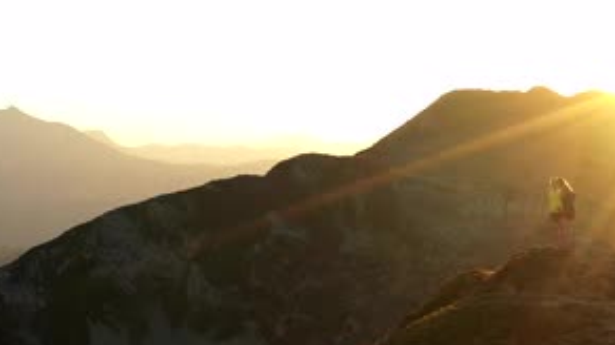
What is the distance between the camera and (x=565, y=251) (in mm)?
46840

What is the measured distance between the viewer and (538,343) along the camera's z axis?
37731mm

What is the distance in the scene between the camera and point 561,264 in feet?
151

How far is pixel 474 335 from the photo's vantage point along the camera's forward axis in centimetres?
3847

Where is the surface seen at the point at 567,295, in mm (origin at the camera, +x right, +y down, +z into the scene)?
(10655, 5135, 43474)

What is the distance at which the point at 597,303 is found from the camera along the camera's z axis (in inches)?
1627

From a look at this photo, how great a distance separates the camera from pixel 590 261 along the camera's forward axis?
152 feet

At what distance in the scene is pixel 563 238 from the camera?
50.2 metres

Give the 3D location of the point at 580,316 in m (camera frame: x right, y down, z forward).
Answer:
(10.26, 5.51, 39.90)

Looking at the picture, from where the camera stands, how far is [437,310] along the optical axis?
154 ft

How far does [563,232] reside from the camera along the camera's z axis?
5047 cm
